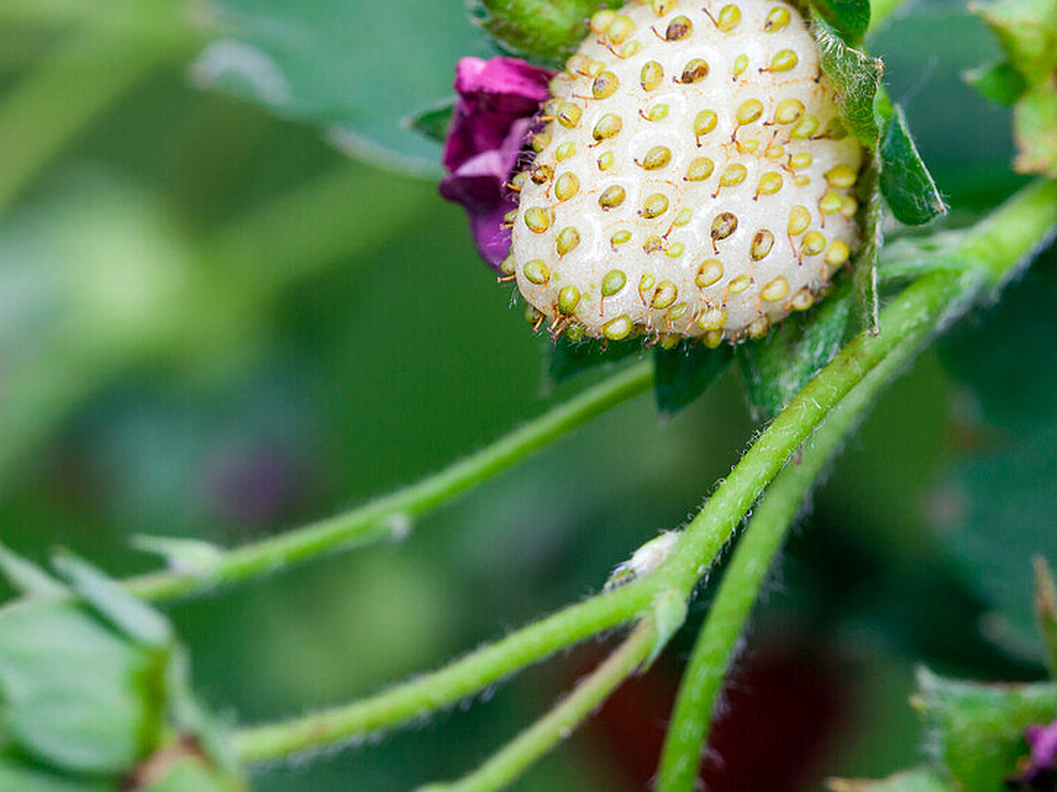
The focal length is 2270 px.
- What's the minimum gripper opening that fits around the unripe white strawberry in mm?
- 17 millimeters
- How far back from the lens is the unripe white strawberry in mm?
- 116 millimeters
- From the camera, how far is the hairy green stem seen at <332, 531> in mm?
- 122 millimeters
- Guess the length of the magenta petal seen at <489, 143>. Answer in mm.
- 11 millimeters
